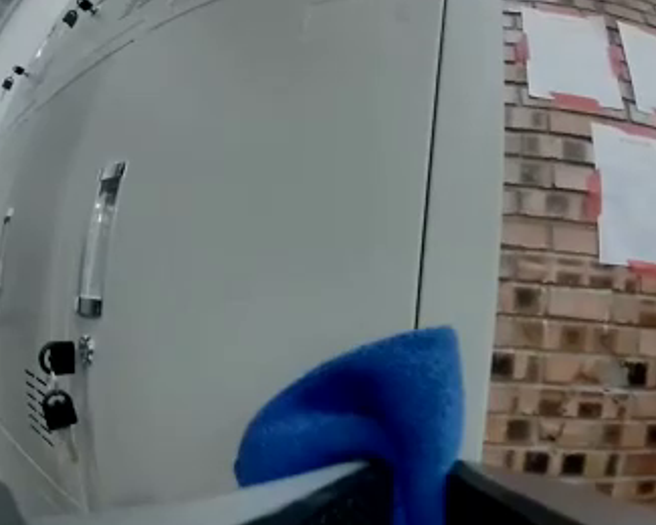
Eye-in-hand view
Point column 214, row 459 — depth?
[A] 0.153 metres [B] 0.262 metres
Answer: [A] 0.153 metres
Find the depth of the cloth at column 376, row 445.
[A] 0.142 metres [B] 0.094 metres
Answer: [B] 0.094 metres
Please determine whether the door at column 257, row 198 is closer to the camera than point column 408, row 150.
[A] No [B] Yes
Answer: [A] No
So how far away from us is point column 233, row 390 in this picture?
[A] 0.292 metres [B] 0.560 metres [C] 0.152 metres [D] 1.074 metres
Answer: [C] 0.152 metres
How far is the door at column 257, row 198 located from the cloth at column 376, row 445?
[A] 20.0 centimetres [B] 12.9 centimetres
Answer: [B] 12.9 centimetres
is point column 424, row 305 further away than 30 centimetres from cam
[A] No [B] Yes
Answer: [A] No
